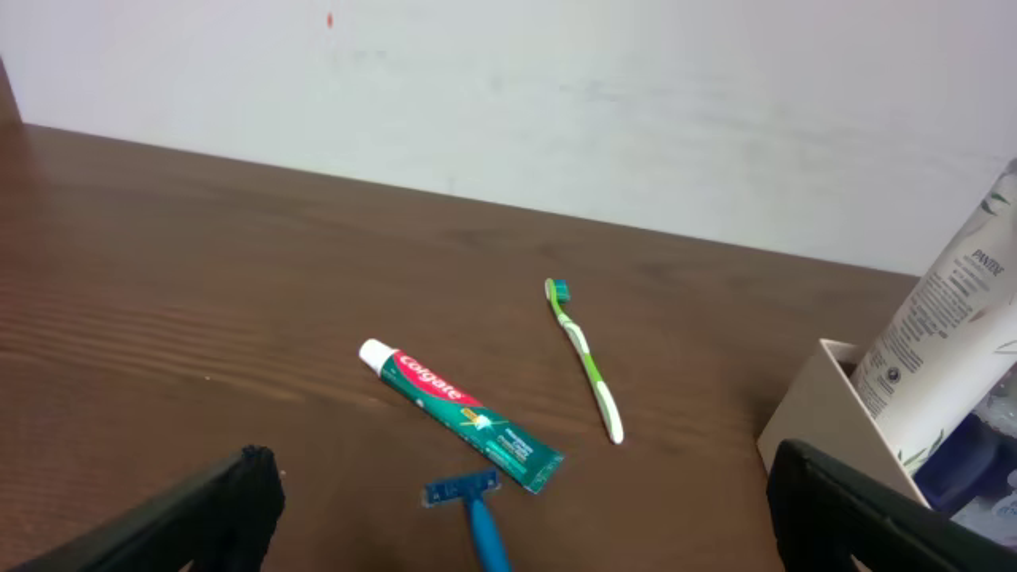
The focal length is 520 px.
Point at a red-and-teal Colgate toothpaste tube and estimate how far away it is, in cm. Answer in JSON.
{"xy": [528, 459], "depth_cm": 29.3}
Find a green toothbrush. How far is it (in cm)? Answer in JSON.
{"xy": [556, 291], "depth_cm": 45.1}
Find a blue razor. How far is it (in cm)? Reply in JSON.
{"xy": [464, 486], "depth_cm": 28.0}
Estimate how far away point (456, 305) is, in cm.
42.8
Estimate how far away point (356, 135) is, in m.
0.580
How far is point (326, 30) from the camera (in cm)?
52.3
